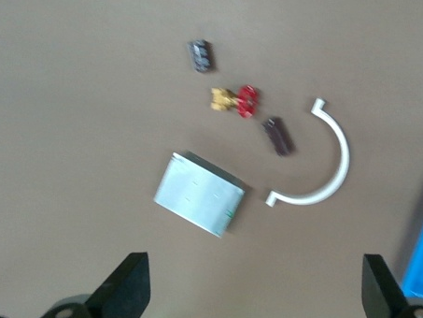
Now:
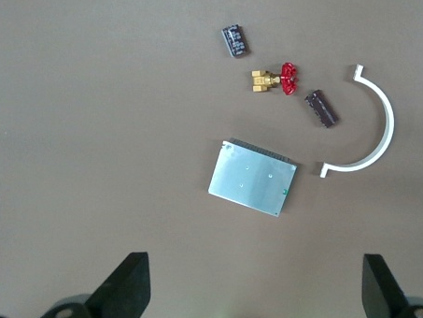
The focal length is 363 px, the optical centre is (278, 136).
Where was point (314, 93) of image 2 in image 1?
[270, 120]
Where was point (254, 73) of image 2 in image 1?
[214, 90]
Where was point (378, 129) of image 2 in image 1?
[332, 165]
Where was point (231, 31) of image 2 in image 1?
[198, 46]
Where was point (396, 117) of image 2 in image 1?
[352, 156]
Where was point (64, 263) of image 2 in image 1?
[11, 246]
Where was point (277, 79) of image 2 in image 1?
[236, 101]
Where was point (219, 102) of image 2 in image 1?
[179, 113]
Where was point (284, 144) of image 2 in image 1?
[237, 165]
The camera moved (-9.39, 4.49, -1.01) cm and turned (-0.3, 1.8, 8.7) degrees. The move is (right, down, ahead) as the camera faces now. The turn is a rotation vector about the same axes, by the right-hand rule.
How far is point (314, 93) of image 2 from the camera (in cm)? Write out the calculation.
In image 1: (270, 120)
Lens distortion: small
With the camera's turn undone = (270, 120) rotated by (0.3, -1.8, -8.7) degrees = (256, 120)
Parallax in x = 256 - 314 = -58 px
Pixels from centre = 256 - 278 = -22 px
Depth = (focal length × move right - pixels from centre × move ahead) / parallax = (363 × (-9.39) - (-22) × (-1.01)) / (-58) = (-3408.57 - 22.22) / (-58) = -3430.79 / (-58) = 59.2 cm
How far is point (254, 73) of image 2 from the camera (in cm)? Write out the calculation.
In image 1: (214, 90)
Lens distortion: small
With the camera's turn undone = (214, 90) rotated by (0.3, -1.8, -8.7) degrees = (196, 99)
Parallax in x = 196 - 254 = -58 px
Pixels from centre = 196 - 278 = -82 px
Depth = (focal length × move right - pixels from centre × move ahead) / parallax = (363 × (-9.39) - (-82) × (-1.01)) / (-58) = (-3408.57 - 82.82) / (-58) = -3491.39 / (-58) = 60.2 cm
